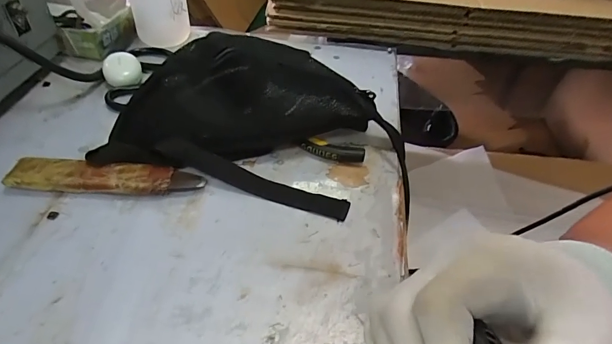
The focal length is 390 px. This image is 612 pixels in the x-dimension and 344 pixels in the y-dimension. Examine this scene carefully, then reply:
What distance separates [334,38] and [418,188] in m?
0.457

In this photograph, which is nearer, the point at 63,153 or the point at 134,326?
the point at 134,326

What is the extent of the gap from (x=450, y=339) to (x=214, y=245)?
0.230 meters

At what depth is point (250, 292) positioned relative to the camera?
1.030 feet

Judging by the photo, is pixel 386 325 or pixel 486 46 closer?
pixel 386 325

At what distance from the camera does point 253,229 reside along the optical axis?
359mm

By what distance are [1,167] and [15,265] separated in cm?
13.5

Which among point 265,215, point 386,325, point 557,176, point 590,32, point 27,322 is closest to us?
point 386,325

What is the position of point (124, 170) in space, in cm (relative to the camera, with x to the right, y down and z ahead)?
(-17.9, -0.1, 37.6)

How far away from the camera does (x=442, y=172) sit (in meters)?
0.912

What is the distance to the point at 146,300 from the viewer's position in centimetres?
30.2

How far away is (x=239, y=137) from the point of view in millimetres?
400

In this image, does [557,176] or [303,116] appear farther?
[557,176]

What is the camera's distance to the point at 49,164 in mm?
378

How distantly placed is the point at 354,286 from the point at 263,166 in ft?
0.534

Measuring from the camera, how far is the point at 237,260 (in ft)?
1.099

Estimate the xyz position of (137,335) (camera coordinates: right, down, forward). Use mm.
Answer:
(-126, 122, 283)

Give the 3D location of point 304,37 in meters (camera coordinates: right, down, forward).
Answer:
(-0.003, -0.213, 0.623)

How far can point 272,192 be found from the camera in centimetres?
39.1

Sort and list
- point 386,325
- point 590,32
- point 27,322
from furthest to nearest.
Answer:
1. point 590,32
2. point 27,322
3. point 386,325

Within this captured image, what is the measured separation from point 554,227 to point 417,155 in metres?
0.365

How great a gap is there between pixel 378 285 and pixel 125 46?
1.675ft

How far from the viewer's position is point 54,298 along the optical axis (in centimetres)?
29.8
